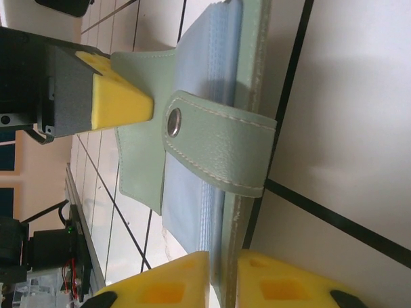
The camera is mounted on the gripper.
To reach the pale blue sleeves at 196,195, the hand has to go left.
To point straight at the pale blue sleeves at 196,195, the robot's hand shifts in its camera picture up.
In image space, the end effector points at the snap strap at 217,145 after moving up.
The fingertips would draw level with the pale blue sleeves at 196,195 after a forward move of 22 millimetres.
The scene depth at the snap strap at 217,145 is 72 millimetres.
